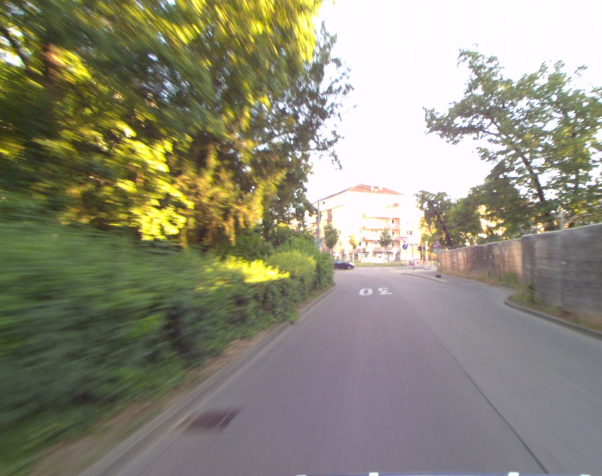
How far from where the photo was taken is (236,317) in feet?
25.5

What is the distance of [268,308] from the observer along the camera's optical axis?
31.7 ft

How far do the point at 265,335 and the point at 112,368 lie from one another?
15.0ft

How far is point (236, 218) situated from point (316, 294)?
731cm

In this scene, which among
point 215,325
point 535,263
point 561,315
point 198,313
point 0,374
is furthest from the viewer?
point 535,263

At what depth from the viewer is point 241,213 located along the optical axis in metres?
10.5

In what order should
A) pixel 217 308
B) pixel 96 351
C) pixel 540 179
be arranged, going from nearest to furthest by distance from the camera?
pixel 96 351, pixel 217 308, pixel 540 179

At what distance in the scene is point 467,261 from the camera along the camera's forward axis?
28.8 metres

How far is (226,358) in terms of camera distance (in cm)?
691

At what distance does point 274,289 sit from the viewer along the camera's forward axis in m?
10.0

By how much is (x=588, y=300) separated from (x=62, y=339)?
9418 mm

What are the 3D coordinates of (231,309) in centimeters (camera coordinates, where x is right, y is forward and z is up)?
(-112, 734, -124)

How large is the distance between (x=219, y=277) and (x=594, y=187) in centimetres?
1637

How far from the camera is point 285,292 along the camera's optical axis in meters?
10.6

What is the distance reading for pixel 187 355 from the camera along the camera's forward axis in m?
5.69

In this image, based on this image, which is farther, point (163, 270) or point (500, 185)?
point (500, 185)

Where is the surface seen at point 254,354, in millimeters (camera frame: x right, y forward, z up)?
(-712, 7098, -1973)

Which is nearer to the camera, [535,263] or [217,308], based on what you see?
[217,308]

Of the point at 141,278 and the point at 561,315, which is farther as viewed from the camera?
the point at 561,315

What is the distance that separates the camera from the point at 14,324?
3252 millimetres

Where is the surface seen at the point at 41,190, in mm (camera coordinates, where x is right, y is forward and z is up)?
(-4256, 8021, 754)

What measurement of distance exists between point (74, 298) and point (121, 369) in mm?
1179

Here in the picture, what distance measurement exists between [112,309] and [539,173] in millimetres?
20362
